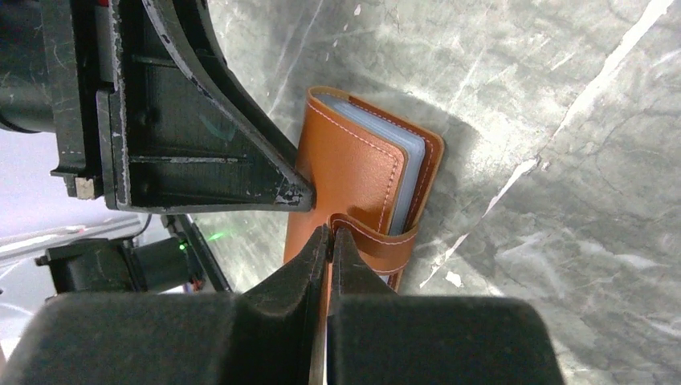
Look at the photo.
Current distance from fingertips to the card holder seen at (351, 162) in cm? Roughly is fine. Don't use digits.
three centimetres
